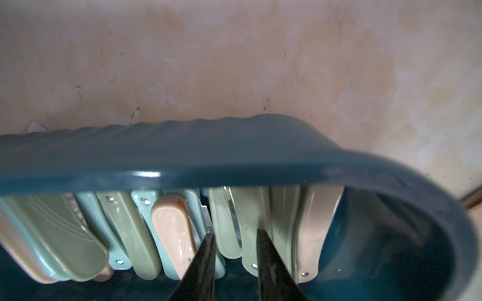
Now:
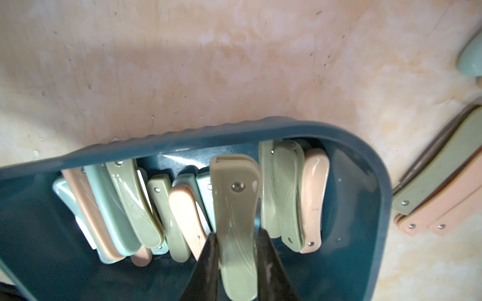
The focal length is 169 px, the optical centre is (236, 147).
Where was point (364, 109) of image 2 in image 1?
[407, 69]
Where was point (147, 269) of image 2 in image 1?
[109, 287]
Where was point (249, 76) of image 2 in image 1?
[220, 14]
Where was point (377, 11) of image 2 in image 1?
out of view
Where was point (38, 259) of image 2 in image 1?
out of view
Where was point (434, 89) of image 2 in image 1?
out of view
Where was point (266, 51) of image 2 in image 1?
out of view
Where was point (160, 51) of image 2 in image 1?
out of view
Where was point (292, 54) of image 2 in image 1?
out of view
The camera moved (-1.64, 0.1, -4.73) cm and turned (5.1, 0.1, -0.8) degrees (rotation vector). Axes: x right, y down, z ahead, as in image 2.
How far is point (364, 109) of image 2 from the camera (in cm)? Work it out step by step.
Match in image 1: (407, 69)
Lens distortion: small, but non-square pixels can throw off triangulation
Depth ≈ 13.5 cm
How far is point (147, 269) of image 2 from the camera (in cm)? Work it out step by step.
Match in image 1: (109, 287)
Lens distortion: small, but non-square pixels can throw off triangulation
Depth ≈ 18.3 cm
